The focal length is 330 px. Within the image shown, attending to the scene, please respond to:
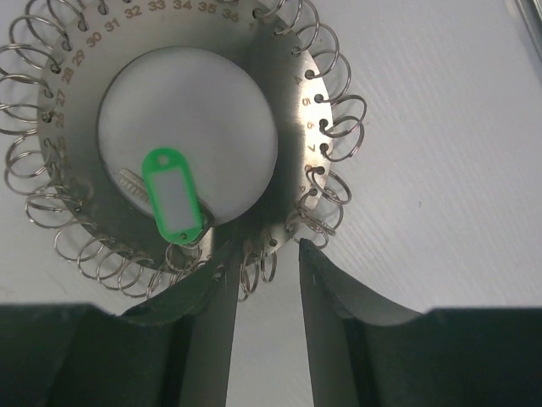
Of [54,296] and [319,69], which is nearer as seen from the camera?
[319,69]

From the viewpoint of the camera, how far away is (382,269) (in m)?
0.183

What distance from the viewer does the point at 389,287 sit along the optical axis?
0.612ft

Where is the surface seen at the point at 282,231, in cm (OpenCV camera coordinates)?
(0.6, 1.2, 17.6)

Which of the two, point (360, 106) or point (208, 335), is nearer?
point (208, 335)

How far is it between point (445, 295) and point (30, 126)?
23.7 cm

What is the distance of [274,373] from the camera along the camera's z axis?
20.2 cm

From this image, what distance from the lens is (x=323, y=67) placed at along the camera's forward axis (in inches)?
6.05

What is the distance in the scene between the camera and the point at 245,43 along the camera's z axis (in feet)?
0.493

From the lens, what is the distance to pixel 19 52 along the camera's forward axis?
14.8cm

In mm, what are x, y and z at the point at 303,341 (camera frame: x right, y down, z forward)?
(19, 79, 196)

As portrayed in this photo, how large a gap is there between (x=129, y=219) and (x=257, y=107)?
0.287 ft

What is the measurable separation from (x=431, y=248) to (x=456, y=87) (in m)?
0.083

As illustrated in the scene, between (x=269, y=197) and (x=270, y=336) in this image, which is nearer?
(x=269, y=197)

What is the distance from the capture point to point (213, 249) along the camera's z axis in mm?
178

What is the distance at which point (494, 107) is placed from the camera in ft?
0.525

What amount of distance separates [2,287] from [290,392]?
17.8 centimetres
